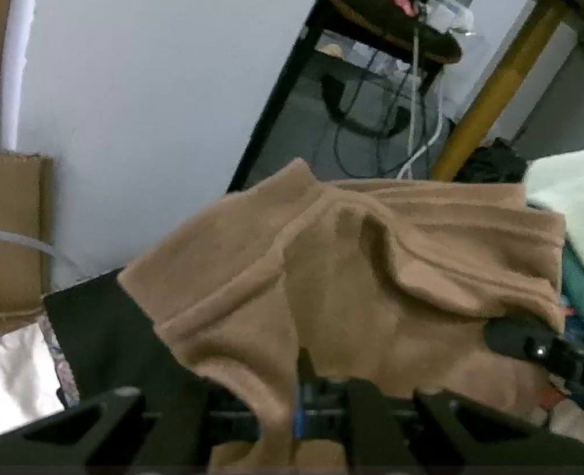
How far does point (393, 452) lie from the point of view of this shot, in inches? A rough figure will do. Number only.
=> 3
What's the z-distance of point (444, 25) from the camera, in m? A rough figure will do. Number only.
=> 0.64
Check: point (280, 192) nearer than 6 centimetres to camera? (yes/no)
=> No
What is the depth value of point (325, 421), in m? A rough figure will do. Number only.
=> 0.09
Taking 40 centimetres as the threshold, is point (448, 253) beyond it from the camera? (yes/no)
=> No
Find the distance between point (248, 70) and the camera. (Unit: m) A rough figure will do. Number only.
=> 0.36
